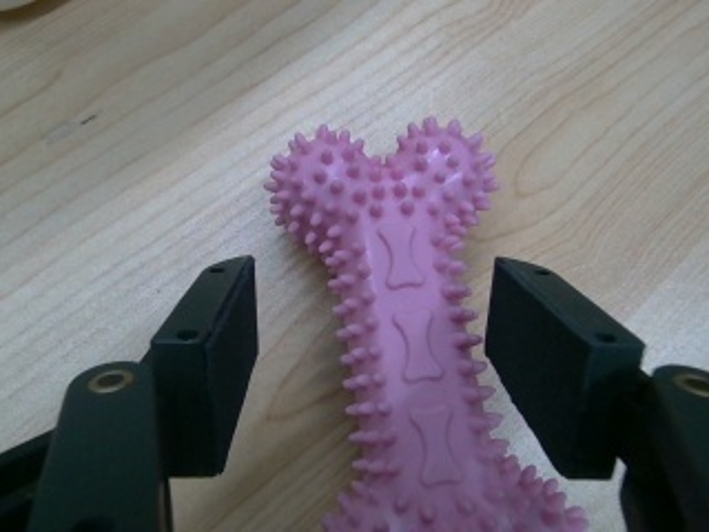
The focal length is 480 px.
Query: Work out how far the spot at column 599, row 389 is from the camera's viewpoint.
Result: 7.2 cm
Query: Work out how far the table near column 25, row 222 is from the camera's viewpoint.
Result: 13.7 cm
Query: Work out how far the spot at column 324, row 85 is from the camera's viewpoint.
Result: 15.7 cm
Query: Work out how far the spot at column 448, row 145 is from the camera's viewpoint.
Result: 10.0 cm
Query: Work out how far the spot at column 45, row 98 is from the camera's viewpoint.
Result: 14.9 cm
